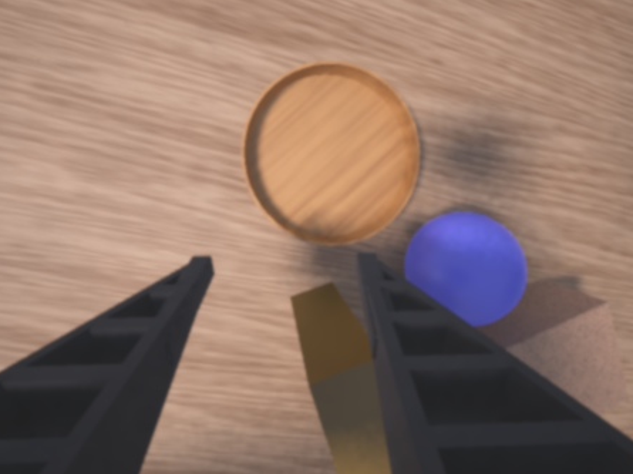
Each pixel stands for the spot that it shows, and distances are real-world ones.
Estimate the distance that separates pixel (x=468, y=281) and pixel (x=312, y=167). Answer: approx. 93 mm
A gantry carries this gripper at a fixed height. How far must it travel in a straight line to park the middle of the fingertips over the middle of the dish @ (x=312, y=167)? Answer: approx. 48 mm
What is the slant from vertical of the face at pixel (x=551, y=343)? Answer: approx. 90°
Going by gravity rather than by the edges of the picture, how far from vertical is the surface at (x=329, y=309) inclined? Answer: approx. 0°
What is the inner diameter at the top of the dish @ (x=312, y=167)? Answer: approx. 88 mm
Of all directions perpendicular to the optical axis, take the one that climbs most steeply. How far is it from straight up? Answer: approx. 77°
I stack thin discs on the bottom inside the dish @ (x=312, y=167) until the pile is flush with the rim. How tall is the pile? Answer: approx. 12 mm
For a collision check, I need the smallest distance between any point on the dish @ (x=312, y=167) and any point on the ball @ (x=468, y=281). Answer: approx. 13 mm
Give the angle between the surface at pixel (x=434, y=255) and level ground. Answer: approx. 63°
